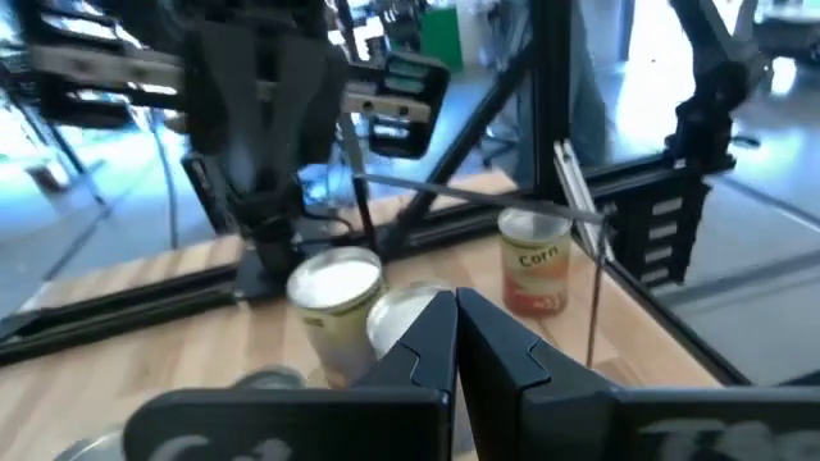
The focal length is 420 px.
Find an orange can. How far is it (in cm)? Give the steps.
Pixel: (536, 238)
Endpoints: (502, 262), (568, 262)
Apparent span = 568 − 502 = 66 px
Physical span ≈ 5.6 cm
Distance = focal length × physical span / apparent span = 420 × 5.6 / 66 = 35.6 cm
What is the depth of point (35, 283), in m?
2.173
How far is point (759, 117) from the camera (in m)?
2.338
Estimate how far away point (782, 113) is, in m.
2.339
